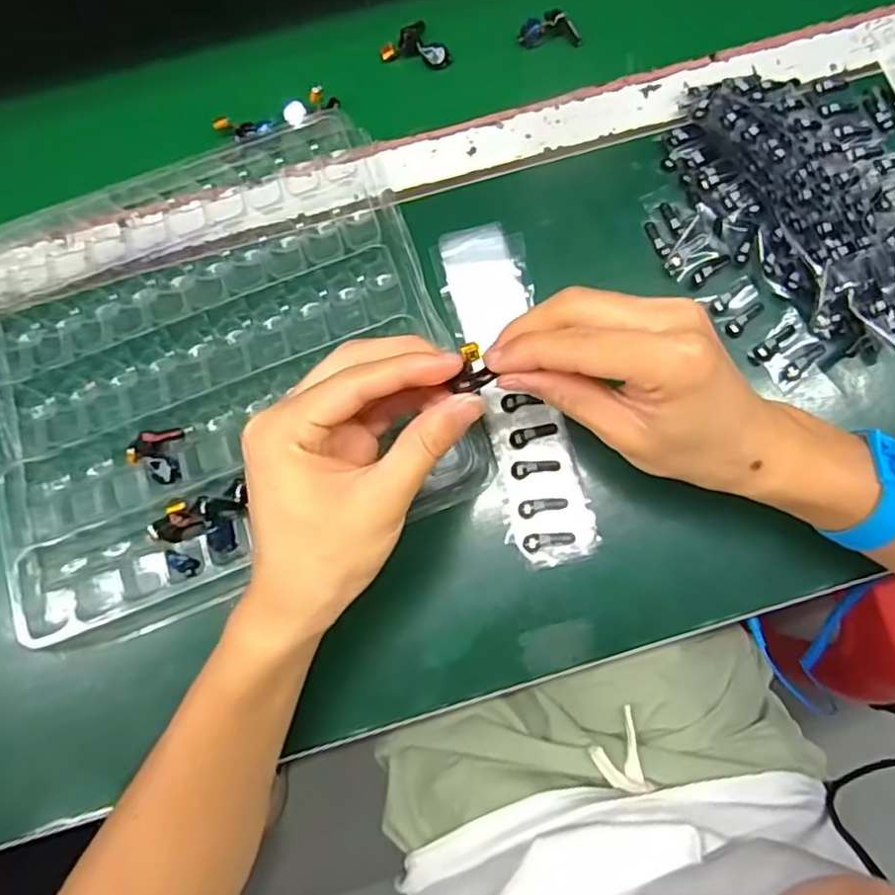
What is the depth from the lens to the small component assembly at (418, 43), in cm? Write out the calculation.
Edge pixels: (379, 51), (451, 61)
Real span across the line of sight ≈ 5.0 cm
Span in the image = √((451 − 379)² + (61 − 51)²) = 73 px
Focal length ≈ 650 px
Distance from the camera = focal length × real span / span in the image = 650 × 5.0 / 73 = 44.5 cm
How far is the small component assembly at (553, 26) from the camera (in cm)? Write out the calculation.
Edge pixels: (516, 37), (581, 36)
Real span across the line of sight ≈ 4.4 cm
Span in the image = √((581 − 516)² + (37 − 36)²) = 65 px
Distance from the camera = focal length × real span / span in the image = 650 × 4.4 / 65 = 44.0 cm
